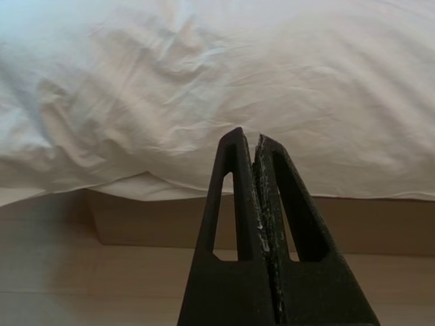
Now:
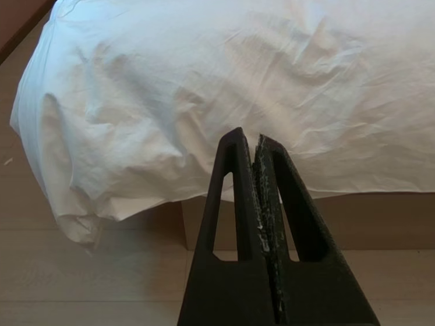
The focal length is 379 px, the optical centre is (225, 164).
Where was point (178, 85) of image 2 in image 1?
[41, 76]
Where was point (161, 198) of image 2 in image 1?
[41, 189]
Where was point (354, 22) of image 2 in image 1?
[222, 23]
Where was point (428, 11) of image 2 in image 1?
[297, 16]
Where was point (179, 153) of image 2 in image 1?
[48, 145]
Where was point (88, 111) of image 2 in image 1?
out of view
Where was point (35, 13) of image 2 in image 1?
out of view
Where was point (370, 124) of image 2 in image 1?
[235, 124]
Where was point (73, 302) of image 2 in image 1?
out of view
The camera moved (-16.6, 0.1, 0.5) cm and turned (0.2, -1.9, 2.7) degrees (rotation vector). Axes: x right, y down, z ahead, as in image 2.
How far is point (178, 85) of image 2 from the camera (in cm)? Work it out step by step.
Match in image 1: (41, 76)
Lens distortion: small
Without the rotation = (41, 76) rotated by (-0.2, 1.9, -2.7) degrees = (53, 87)
Parallax in x = 53 − 178 = -125 px
Pixels from centre = 53 − 225 = -172 px
Depth = (focal length × move right − pixels from centre × move ahead) ÷ parallax = (379 × (-16.6) − (-172) × 0.5) ÷ (-125) = (-6291.4 − (-86)) ÷ (-125) = -6205.4 ÷ (-125) = 49.6 cm
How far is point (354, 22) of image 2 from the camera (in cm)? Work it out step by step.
Match in image 1: (222, 23)
Lens distortion: small
Without the rotation = (222, 23) rotated by (-0.2, 1.9, -2.7) degrees = (228, 25)
Parallax in x = 228 − 354 = -126 px
Pixels from centre = 228 − 225 = 3 px
Depth = (focal length × move right − pixels from centre × move ahead) ÷ parallax = (379 × (-16.6) − 3 × 0.5) ÷ (-126) = (-6291.4 − 1.5) ÷ (-126) = -6292.9 ÷ (-126) = 49.9 cm
